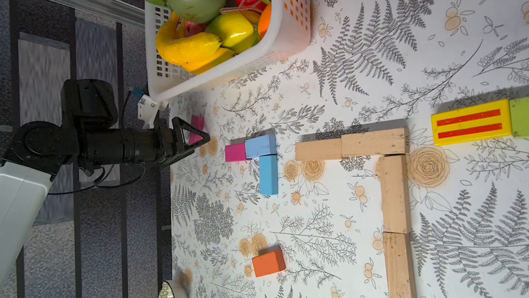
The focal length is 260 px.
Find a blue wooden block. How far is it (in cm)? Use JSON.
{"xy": [270, 178], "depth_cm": 41.3}
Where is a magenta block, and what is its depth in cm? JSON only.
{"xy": [235, 150], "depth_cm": 46.9}
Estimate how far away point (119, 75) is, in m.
0.672
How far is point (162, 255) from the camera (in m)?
0.742
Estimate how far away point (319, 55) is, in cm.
36.2
